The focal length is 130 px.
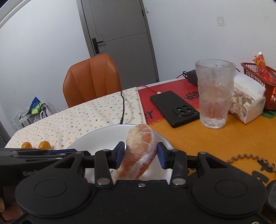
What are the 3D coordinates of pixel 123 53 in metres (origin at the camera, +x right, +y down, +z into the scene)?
(-0.255, -0.849, 1.672)

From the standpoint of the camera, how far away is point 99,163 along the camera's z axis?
7.4 centimetres

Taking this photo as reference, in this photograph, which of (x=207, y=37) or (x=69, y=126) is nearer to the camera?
(x=69, y=126)

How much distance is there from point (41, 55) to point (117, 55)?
1.223 m

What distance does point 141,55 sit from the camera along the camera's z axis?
173.7 cm

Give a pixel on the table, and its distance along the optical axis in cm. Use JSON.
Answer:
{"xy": [215, 137], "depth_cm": 21.3}

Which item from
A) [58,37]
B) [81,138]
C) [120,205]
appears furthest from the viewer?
[58,37]

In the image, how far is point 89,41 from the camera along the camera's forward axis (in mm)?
1470

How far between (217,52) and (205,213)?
0.768m

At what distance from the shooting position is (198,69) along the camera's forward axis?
19.9 centimetres

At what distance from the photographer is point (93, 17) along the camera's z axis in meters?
1.301

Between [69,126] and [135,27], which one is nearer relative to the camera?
[69,126]

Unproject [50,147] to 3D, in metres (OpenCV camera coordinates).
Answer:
(-0.242, 0.090, 0.268)

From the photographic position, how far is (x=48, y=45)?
131.5 cm

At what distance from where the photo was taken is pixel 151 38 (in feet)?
5.229

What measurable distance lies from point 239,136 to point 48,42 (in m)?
2.208

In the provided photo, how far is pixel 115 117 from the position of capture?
1.149 ft

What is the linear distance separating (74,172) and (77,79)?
3.337 ft
